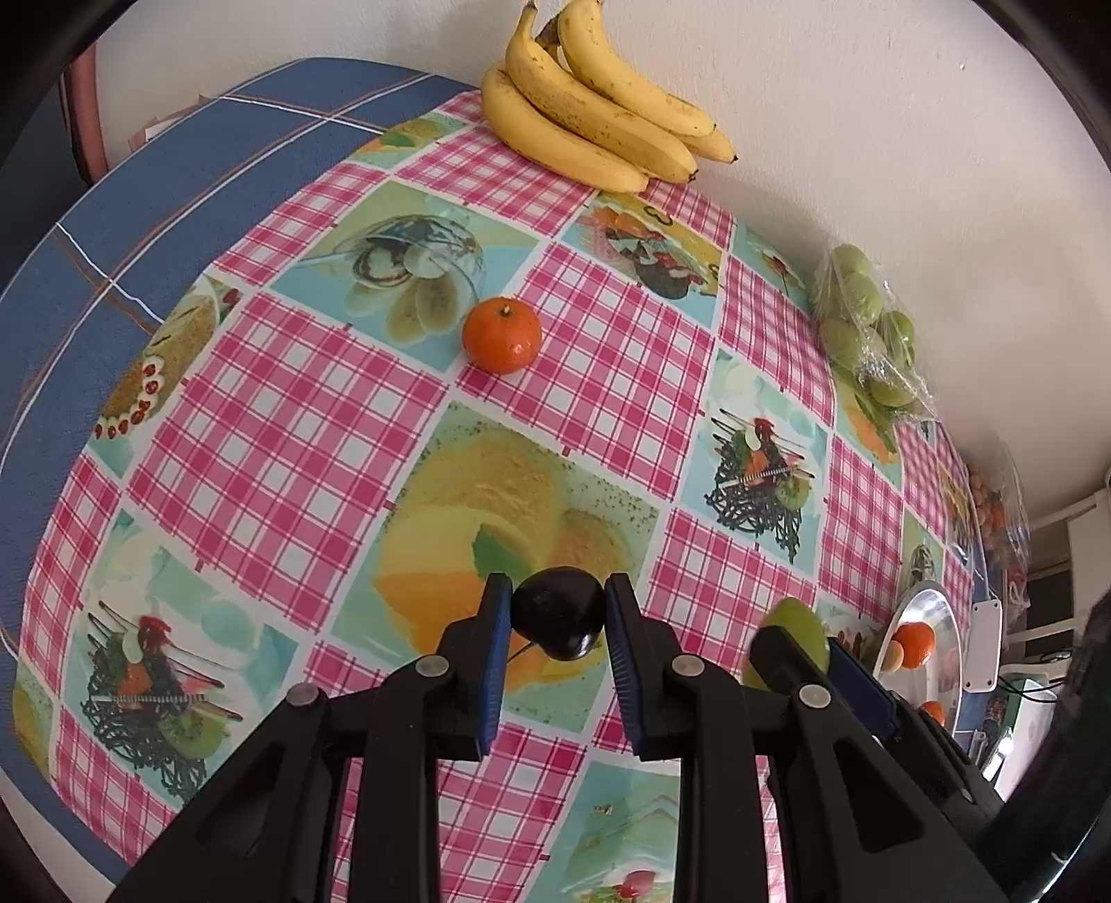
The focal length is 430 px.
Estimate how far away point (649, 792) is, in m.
0.160
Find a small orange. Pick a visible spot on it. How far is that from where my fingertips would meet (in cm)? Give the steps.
Where the fingertips would meet: at (553, 588), depth ~ 13.1 cm
Small orange: at (503, 327), depth ~ 17.8 cm
Ahead = object depth - fingertip depth = 17.8 - 13.1 = 4.7 cm
Right of the fingertips ~ -2.2 cm
Down from the fingertips ~ -10.0 cm
Straight-line distance = sqrt(ahead**2 + right**2 + down**2) = sqrt(4.7**2 + (-2.2)**2 + (-10.0)**2) = 11.3 cm
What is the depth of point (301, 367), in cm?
16.8
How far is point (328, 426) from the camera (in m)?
0.167
